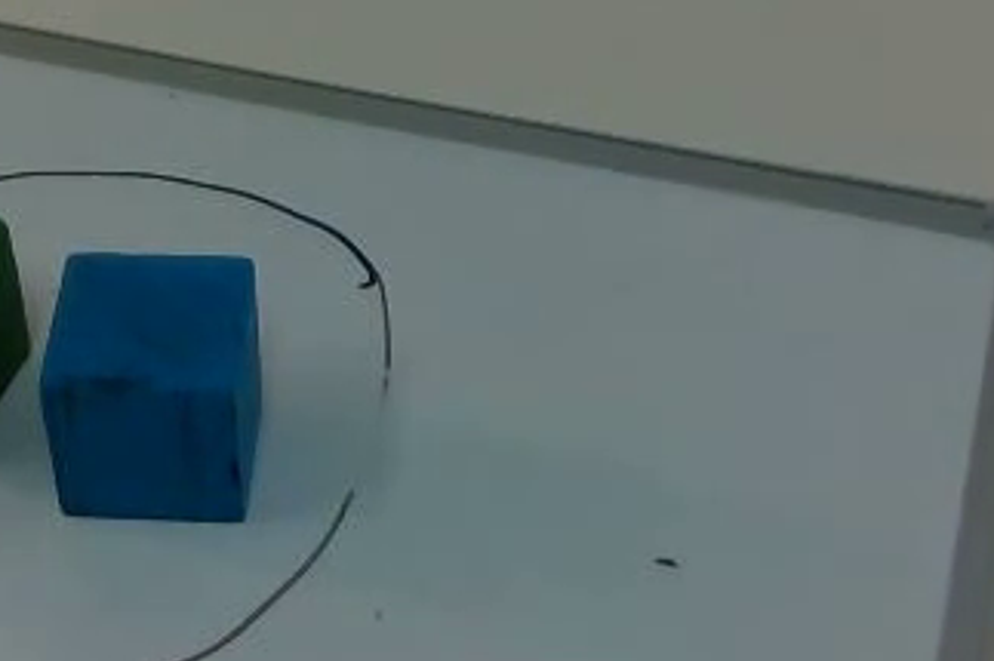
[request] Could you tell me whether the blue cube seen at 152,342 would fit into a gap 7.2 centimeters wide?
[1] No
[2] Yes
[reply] 2
